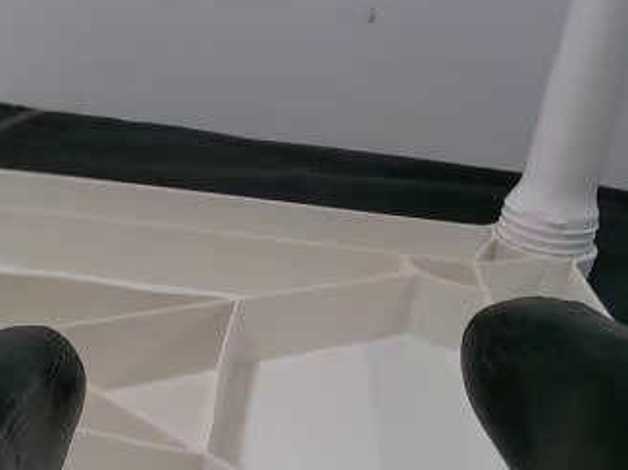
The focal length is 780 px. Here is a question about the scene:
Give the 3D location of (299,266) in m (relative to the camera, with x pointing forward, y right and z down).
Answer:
(0.349, -0.008, 0.014)

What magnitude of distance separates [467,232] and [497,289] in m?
0.035

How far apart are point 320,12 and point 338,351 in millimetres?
353

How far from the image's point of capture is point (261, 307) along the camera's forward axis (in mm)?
313

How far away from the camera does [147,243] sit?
0.352 meters

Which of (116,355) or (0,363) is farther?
(116,355)

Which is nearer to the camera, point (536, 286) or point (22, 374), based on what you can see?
point (22, 374)

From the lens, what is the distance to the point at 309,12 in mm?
609

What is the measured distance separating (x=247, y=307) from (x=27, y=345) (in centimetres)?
22.3

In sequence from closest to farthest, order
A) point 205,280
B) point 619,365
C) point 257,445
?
1. point 619,365
2. point 257,445
3. point 205,280

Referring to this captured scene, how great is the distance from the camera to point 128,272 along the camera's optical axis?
35.1 centimetres

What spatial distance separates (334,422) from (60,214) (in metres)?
0.163

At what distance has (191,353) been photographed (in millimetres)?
301

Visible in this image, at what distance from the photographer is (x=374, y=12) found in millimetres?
601

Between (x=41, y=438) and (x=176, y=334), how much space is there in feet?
0.706

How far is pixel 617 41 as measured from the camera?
35.1cm

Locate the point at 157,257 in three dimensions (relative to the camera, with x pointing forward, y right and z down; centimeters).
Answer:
(35.1, -7.3, 1.0)

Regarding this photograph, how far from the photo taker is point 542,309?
0.098m

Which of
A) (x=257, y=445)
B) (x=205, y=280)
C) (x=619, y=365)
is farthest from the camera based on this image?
(x=205, y=280)

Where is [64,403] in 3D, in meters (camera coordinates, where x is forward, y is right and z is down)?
(0.094, -0.031, 0.021)

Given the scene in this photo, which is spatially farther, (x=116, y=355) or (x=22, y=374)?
(x=116, y=355)

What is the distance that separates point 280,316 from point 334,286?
26 mm

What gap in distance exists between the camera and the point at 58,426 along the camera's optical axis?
0.303ft
